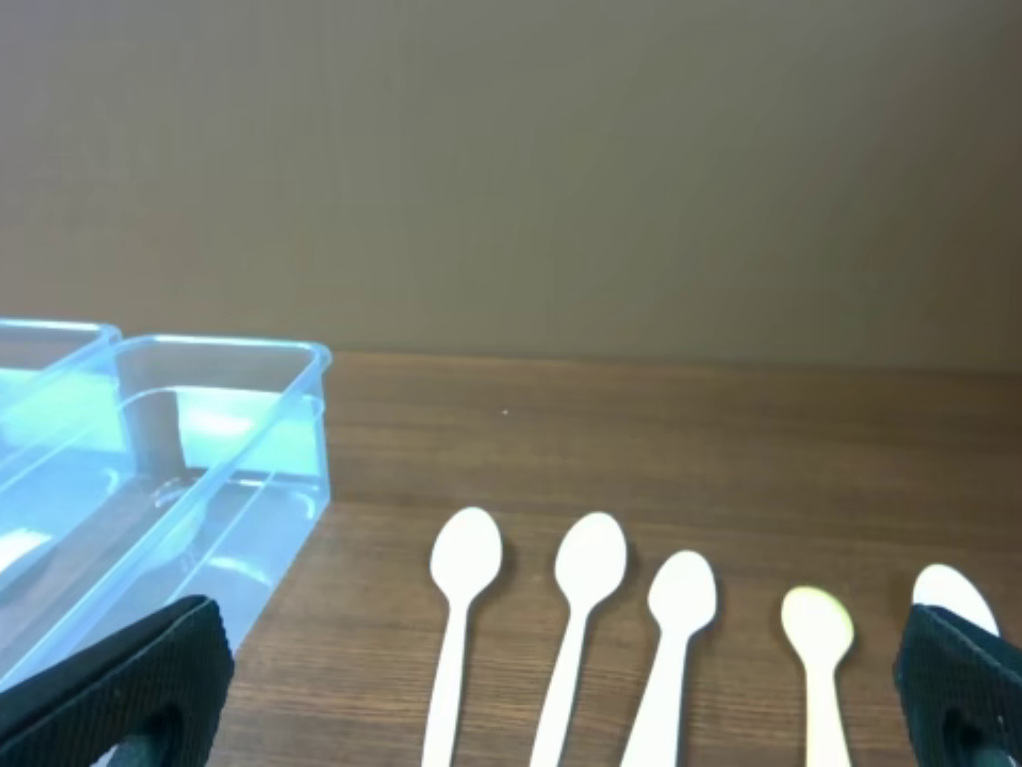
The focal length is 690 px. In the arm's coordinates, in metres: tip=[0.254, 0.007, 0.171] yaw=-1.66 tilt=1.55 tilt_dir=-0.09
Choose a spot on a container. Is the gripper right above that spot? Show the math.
Container: at (26, 546)
Spot straight below the gripper: below the picture
Offset right in the picture ≈ -0.288 m
Offset up in the picture ≈ 0.226 m
Picture right, in the arm's axes = (cos(yaw), sin(yaw)) = (cos(-1.66), sin(-1.66)) = (-0.089, -0.996)
Picture up, in the arm's axes = (-sin(yaw), cos(yaw)) = (0.996, -0.089)
Move = offset right · picture right + offset up · picture up = -0.288 · (-0.089, -0.996) + 0.226 · (0.996, -0.089) = (0.251, 0.267) m
Goal = tip + move = (0.254, 0.007) + (0.251, 0.267) = (0.505, 0.274) m
Length of the move = √(0.251² + 0.267²) = 0.366 m
Lined up (within 0.02 m)? 0.366 ≥ 0.02, so no
